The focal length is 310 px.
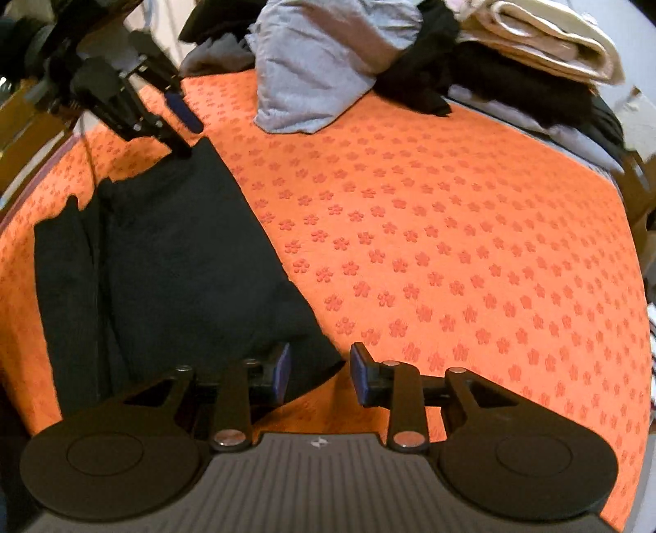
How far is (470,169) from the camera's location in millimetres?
275

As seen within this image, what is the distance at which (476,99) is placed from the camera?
1.086ft

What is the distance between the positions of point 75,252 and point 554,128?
1.908 ft

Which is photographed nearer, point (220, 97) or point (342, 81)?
point (342, 81)

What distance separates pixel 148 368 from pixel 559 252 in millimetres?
350

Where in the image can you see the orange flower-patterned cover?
(450, 229)

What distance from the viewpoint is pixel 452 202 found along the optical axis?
0.831 feet

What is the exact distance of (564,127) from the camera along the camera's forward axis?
0.294 meters

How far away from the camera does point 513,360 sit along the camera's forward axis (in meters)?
0.180

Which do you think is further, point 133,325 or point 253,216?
point 253,216

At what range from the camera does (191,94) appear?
1.201 feet

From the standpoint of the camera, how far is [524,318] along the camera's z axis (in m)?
0.195

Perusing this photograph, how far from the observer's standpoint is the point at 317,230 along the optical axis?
0.234 metres

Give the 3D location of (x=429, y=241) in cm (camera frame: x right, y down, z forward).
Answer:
(8.4, -2.9, 22.9)

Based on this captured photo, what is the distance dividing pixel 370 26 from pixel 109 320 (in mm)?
371

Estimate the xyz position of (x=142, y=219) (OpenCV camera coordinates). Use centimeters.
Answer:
(-15.8, -5.1, 23.1)

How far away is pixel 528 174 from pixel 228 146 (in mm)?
334
